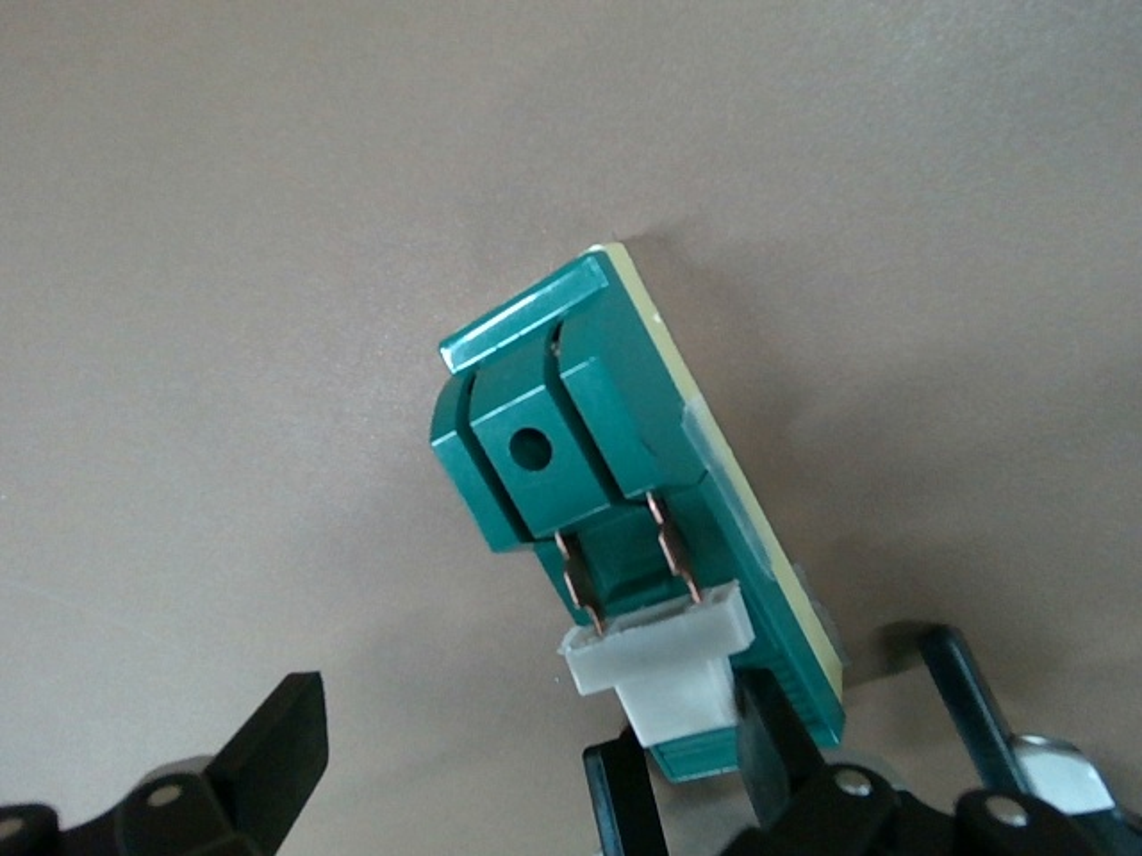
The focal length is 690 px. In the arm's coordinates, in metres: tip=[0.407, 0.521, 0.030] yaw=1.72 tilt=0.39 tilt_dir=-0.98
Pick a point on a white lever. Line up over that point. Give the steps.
White lever: at (670, 669)
Where the gripper would land: (576, 612)
Error right in the image ≈ 0.036 m
Error up in the image ≈ 0.019 m, after correcting for the viewing angle (in raw pixels, the point is below the landing spot)
Image right, in the arm's axes = (cos(yaw), sin(yaw)) = (cos(1.72), sin(1.72)) = (-0.149, 0.989)
Image up, in the arm's axes = (-sin(yaw), cos(yaw)) = (-0.989, -0.149)
Move = error right × image right + error up × image up = 0.036 × (-0.149, 0.989) + 0.019 × (-0.989, -0.149) = (-0.024, 0.033) m
Goal = tip + move = (0.407, 0.521) + (-0.024, 0.033) = (0.383, 0.554) m
Length of the move = √((-0.024)² + 0.033²) = 0.041 m
Lined up before moving (within 0.02 m)? 0.041 ≥ 0.02, so no
